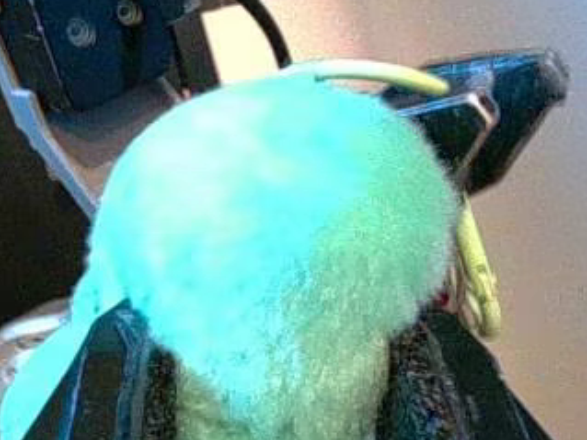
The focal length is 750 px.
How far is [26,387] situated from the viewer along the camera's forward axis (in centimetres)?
10.1

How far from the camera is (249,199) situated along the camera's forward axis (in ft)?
0.278

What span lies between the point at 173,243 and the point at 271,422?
0.89 inches

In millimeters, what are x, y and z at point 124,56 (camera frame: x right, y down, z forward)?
(-45, -43, 192)

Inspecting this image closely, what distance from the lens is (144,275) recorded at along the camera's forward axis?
8.6 cm

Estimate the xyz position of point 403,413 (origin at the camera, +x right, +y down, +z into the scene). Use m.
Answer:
(0.012, 0.021, 0.083)

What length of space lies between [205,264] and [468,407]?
0.104 ft

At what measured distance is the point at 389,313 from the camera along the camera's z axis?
0.086 meters

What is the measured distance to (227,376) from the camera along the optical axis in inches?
3.17

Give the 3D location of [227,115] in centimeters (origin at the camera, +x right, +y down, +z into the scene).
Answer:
(-0.8, -1.3, 9.1)

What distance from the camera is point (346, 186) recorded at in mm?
87

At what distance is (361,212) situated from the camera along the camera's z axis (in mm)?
86

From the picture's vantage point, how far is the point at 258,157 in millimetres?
88

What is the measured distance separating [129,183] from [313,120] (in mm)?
25

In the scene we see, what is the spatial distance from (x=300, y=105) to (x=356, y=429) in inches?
1.49

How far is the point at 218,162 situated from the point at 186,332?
2.1cm

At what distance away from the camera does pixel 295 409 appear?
8.1 centimetres
